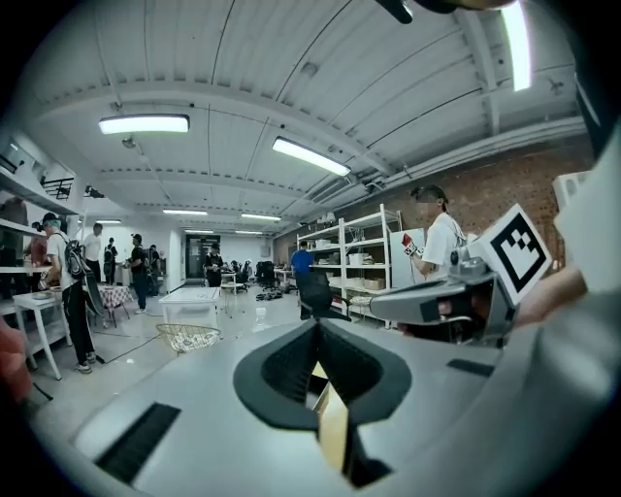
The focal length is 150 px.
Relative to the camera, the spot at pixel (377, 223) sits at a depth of 291.2cm.
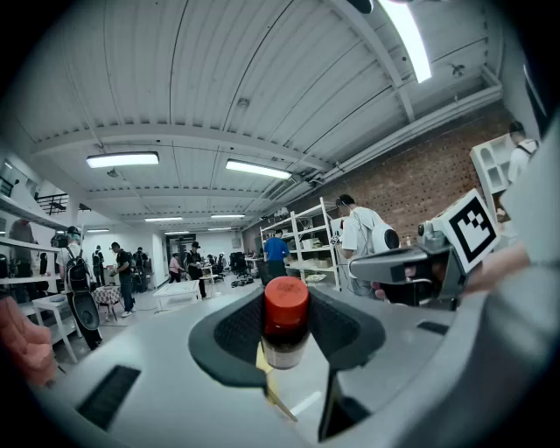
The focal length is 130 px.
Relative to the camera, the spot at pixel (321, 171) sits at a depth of 301.5cm.
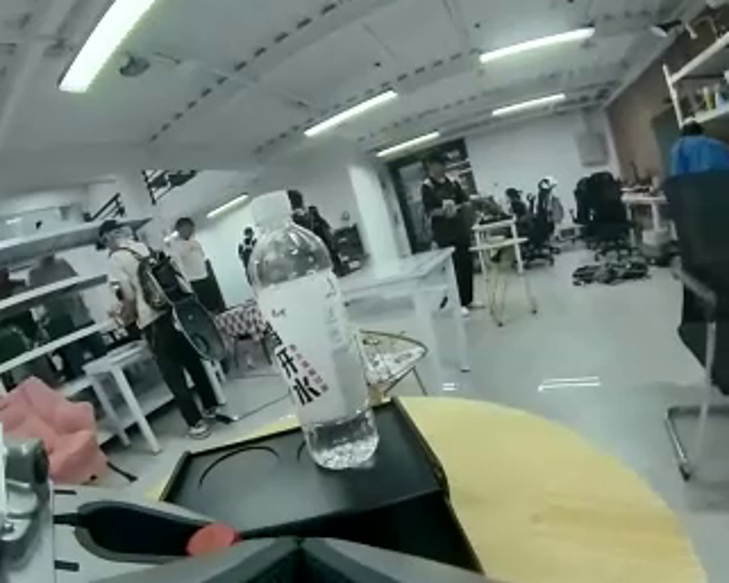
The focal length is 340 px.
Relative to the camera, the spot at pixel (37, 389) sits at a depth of 161.6cm.
